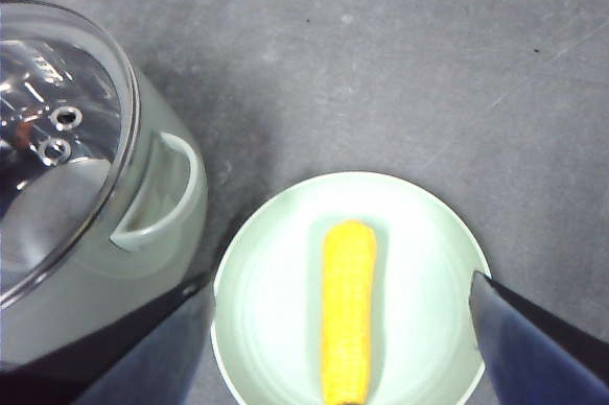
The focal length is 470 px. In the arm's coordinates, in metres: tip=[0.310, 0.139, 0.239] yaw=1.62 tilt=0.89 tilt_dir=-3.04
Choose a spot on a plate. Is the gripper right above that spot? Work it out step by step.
Plate: at (261, 288)
Where the gripper would land: (356, 383)
Offset right in the picture: about -0.073 m
Offset up in the picture: about 0.072 m
Picture right, in the arm's axes = (cos(yaw), sin(yaw)) = (cos(1.62), sin(1.62)) = (-0.049, 0.999)
Picture up, in the arm's axes = (-sin(yaw), cos(yaw)) = (-0.999, -0.049)
Move = offset right * picture right + offset up * picture up = -0.073 * (-0.049, 0.999) + 0.072 * (-0.999, -0.049) = (-0.068, -0.076) m
Target = tip + move = (0.310, 0.139) + (-0.068, -0.076) = (0.242, 0.063) m
Length of the move = sqrt((-0.068)^2 + (-0.076)^2) = 0.102 m
Lined up (within 0.02 m)? 0.102 >= 0.02, so no
